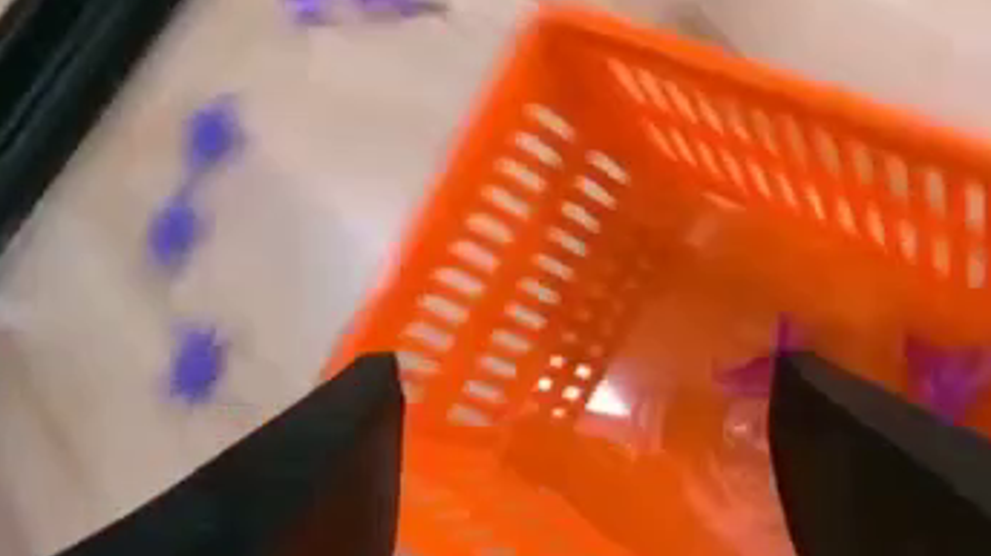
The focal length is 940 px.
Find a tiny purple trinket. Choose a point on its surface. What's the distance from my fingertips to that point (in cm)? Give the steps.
Where the fingertips would meet: at (600, 388), depth ≈ 10.9 cm
Tiny purple trinket: at (194, 378), depth ≈ 29.9 cm
Forward = object depth - fingertip depth = 29.9 - 10.9 = 19.0 cm
Right of the fingertips ≈ -11.2 cm
Down from the fingertips ≈ 3.0 cm
Total distance = √(forward² + right² + down²) = √(19.0² + (-11.2)² + 3.0²) = 22.3 cm
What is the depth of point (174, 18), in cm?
36.8
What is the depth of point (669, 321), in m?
0.224
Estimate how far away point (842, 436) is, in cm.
8.6
